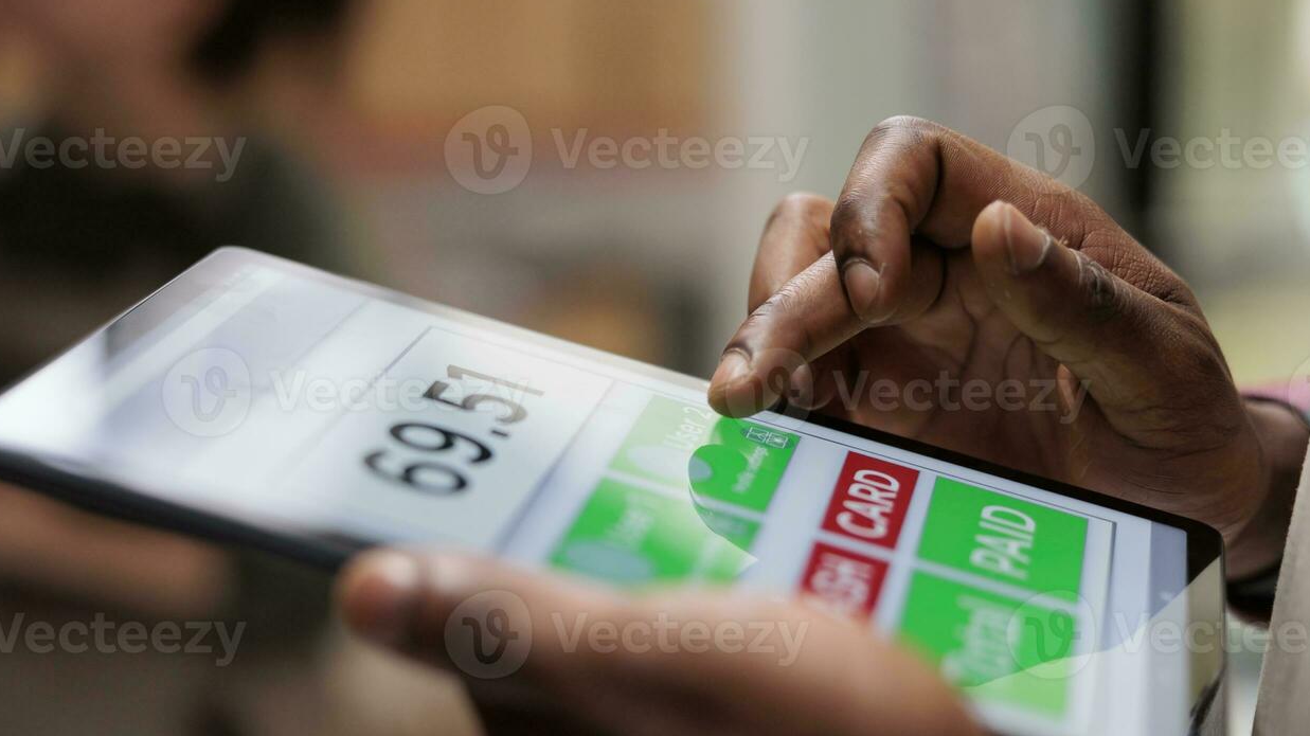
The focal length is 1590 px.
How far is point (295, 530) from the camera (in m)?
0.27
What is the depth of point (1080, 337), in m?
0.33
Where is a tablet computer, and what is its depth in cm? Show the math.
Pixel: (634, 501)
Edges: (65, 352), (1223, 651)
Size in pixels = sqrt((1223 - 65)^2 + (651 - 352)^2) = 1196 px
Physical size: about 22.0 cm
Distance = focal length * physical size / size in pixels = 1590 * 22.0 / 1196 = 29.2 cm
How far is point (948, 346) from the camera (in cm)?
38.2
